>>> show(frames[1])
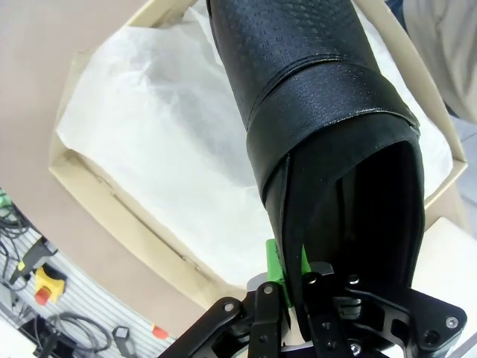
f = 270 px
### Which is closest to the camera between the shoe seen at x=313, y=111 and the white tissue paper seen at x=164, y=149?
shoe

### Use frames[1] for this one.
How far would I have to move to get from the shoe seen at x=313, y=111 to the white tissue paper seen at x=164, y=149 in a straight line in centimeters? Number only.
19.2

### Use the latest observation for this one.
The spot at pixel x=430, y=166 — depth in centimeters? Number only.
25.1

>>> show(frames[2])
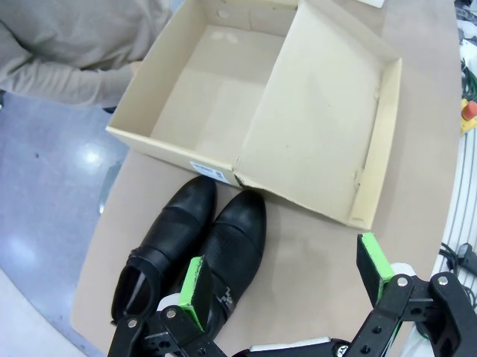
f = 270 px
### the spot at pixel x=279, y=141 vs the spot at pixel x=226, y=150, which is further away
spot at pixel x=226, y=150

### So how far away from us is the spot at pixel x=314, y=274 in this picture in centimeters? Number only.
39.4

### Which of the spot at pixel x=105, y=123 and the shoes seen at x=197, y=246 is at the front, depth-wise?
shoes seen at x=197, y=246

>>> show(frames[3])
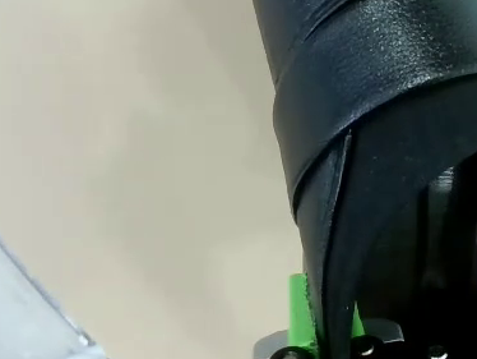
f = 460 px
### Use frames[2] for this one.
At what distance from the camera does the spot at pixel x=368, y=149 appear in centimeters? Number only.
42.4

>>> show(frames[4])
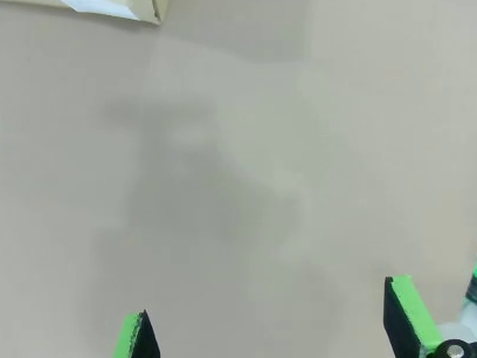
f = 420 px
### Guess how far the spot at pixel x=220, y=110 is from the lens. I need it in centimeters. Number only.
31.9

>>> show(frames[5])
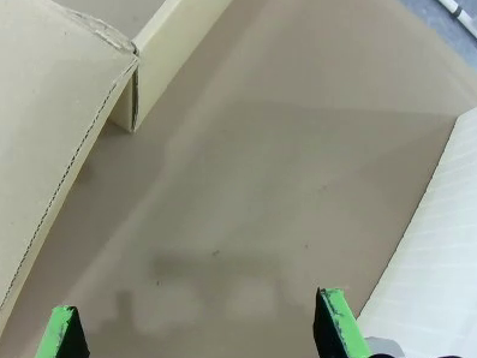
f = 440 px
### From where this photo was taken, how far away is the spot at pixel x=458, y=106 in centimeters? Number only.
27.3

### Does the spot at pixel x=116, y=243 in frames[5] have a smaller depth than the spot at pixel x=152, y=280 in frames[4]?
yes

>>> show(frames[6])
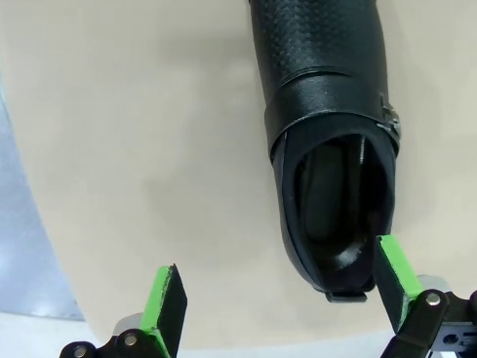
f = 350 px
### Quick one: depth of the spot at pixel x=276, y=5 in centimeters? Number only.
18.7

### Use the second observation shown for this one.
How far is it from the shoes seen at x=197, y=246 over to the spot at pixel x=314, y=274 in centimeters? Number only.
18.4

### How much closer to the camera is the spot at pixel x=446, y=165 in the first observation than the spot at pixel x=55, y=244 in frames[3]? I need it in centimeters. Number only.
18.2

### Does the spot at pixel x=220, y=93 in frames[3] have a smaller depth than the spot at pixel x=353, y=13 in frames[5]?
no

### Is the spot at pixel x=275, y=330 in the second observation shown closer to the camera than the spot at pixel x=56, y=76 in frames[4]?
no

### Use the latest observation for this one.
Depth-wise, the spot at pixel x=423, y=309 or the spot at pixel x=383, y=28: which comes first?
spot at pixel x=423, y=309

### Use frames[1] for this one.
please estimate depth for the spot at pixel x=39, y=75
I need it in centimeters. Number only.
28.8

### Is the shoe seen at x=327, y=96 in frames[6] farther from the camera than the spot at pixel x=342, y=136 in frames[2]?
no

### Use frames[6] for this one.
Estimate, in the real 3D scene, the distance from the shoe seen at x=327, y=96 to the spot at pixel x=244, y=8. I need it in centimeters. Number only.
10.4

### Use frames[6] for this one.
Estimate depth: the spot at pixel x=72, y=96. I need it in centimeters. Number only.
25.7

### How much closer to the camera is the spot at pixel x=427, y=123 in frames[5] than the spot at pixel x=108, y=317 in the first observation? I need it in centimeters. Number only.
93.2

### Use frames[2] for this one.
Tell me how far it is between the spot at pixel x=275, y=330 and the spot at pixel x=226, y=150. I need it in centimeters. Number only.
30.8

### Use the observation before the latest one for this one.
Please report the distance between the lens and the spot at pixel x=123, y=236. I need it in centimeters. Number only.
24.5

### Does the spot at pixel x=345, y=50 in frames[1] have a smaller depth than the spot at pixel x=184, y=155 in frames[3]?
yes

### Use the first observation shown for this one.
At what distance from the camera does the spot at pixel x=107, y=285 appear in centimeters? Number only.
43.7

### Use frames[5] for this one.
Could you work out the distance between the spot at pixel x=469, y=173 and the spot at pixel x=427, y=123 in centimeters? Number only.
7.1

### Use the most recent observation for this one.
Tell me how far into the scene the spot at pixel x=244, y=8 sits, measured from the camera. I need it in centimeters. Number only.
22.8

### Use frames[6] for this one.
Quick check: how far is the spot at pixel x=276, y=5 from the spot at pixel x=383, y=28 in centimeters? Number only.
9.4

